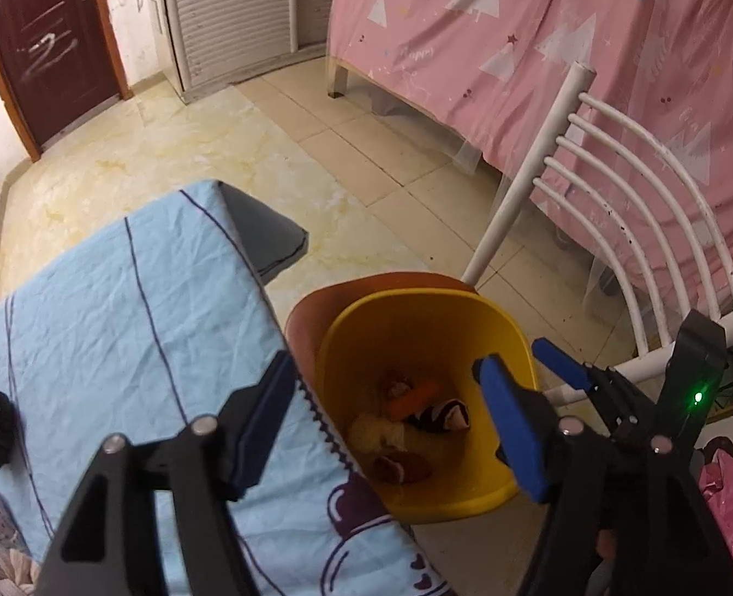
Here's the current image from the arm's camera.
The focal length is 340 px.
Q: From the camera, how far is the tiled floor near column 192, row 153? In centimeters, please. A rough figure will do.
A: Relative to the camera, the tiled floor near column 192, row 153 sits at a depth of 134 centimeters.
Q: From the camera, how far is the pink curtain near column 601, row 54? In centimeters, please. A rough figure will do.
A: Relative to the camera, the pink curtain near column 601, row 54 sits at a depth of 60 centimeters.
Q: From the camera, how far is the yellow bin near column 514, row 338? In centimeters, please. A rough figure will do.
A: Relative to the camera, the yellow bin near column 514, row 338 sits at a depth of 33 centimeters.
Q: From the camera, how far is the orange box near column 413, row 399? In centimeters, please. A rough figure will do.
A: Relative to the camera, the orange box near column 413, row 399 sits at a depth of 47 centimeters.
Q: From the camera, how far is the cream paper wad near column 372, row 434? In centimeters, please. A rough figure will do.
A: Relative to the camera, the cream paper wad near column 372, row 434 sits at a depth of 47 centimeters.
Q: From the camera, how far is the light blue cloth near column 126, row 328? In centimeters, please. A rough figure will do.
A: Relative to the camera, the light blue cloth near column 126, row 328 sits at a depth of 19 centimeters.
